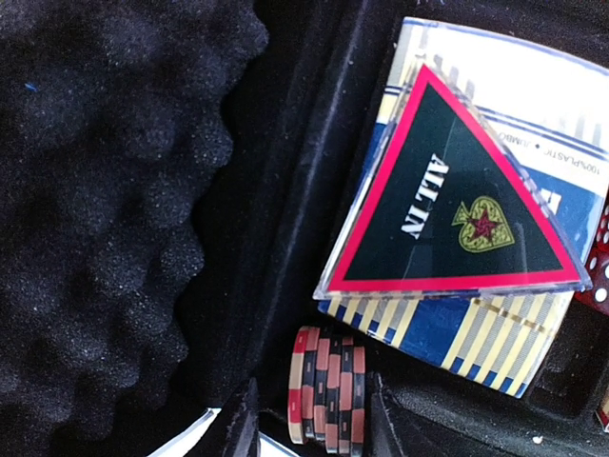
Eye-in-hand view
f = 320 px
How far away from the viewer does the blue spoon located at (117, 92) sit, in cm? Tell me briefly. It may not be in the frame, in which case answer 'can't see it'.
can't see it

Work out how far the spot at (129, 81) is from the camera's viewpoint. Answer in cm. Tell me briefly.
The camera is separated from the spot at (129, 81) by 6 centimetres.

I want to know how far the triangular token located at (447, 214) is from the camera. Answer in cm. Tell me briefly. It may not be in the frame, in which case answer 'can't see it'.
From the viewpoint of this photo, the triangular token located at (447, 214) is 7 centimetres away.

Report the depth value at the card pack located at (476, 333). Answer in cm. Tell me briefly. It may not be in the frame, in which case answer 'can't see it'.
From the lens, the card pack located at (476, 333) is about 7 centimetres away.

